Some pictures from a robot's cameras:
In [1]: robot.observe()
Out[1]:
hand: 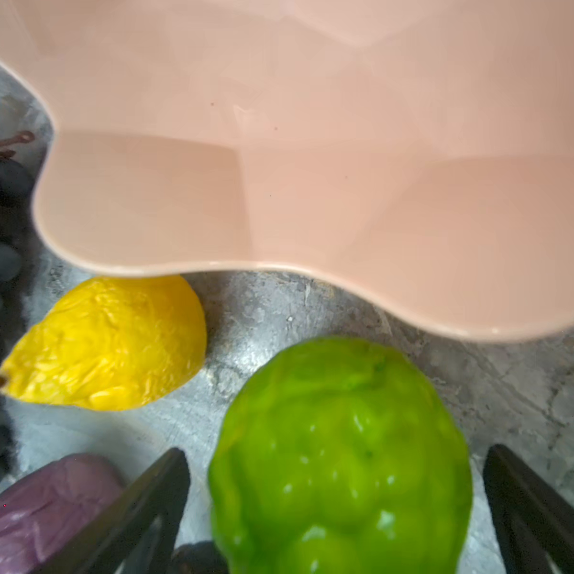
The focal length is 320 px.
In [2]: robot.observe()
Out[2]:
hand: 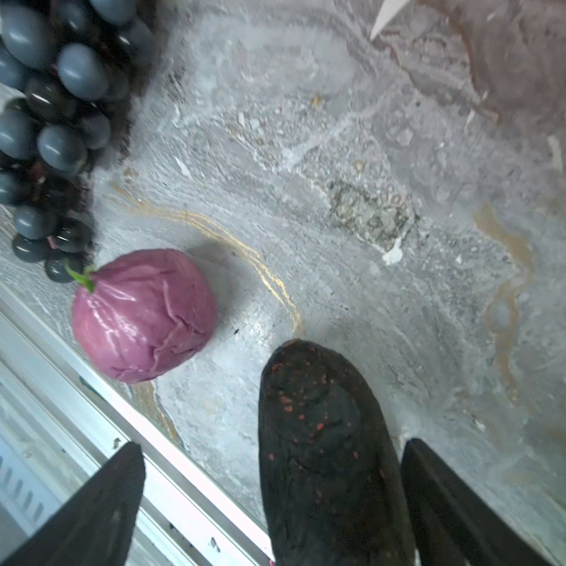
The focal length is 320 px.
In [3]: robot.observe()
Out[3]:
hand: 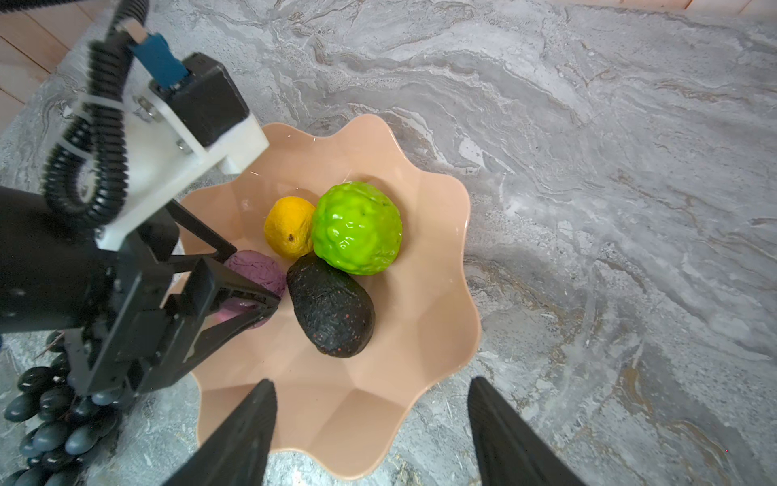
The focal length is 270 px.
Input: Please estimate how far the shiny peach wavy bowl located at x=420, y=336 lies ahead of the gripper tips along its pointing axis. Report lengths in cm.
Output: Still 8.7 cm.
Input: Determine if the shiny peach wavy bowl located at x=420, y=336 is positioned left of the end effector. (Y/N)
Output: N
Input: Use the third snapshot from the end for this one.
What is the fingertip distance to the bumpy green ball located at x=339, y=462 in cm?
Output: 3.0 cm.
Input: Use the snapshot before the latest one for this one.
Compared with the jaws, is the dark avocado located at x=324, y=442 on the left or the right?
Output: My answer: right.
